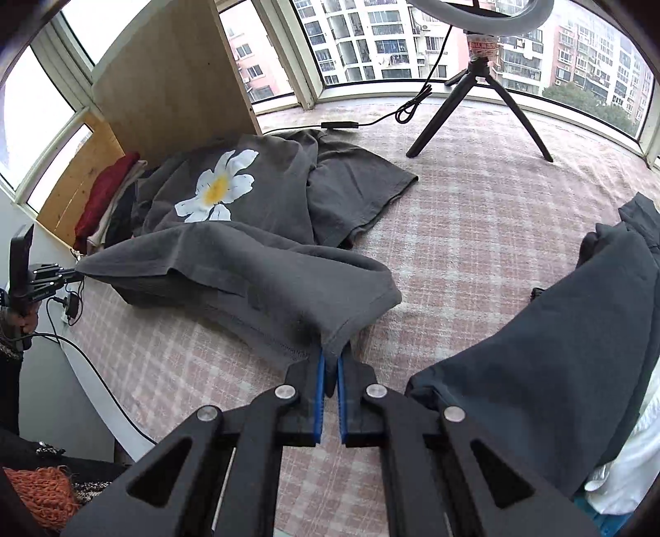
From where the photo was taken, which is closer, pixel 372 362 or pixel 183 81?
pixel 372 362

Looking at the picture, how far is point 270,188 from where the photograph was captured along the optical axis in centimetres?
34.7

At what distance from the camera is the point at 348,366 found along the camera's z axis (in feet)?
0.307

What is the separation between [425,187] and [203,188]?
400mm

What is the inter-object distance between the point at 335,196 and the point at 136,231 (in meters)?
0.439

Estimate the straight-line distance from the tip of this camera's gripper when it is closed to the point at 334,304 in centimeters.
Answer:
2.2

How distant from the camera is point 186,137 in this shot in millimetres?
507

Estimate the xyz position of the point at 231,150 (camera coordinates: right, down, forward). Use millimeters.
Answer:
(-195, -243, 427)

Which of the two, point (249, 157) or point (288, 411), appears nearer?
point (288, 411)

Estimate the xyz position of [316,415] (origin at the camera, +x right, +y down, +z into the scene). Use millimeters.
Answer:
(-4, 43, 69)

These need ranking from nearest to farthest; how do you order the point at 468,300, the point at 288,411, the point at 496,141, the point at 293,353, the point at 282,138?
the point at 288,411 < the point at 293,353 < the point at 468,300 < the point at 496,141 < the point at 282,138

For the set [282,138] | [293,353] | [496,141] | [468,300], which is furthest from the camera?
[282,138]

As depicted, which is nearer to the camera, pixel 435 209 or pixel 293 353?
pixel 293 353

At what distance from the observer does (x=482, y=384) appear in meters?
0.143

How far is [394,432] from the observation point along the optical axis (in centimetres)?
5.7

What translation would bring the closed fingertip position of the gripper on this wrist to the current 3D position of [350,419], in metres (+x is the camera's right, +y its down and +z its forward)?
(0.005, 0.007, -0.062)

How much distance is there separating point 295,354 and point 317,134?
1.193 feet

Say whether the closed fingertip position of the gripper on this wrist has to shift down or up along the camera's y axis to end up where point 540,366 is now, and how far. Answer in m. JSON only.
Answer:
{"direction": "down", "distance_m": 0.026}

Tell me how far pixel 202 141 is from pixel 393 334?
60.8cm

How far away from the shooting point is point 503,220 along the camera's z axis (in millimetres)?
247

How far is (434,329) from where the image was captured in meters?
0.223

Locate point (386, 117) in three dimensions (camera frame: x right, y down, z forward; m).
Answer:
(0.100, -0.283, 0.389)

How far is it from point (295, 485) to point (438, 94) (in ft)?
2.196

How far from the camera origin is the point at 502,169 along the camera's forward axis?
0.912ft

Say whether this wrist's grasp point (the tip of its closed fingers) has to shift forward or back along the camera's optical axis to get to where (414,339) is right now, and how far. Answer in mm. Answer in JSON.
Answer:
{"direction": "forward", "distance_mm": 96}

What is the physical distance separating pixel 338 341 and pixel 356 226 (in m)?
0.194

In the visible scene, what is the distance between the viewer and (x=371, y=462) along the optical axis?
0.603 ft
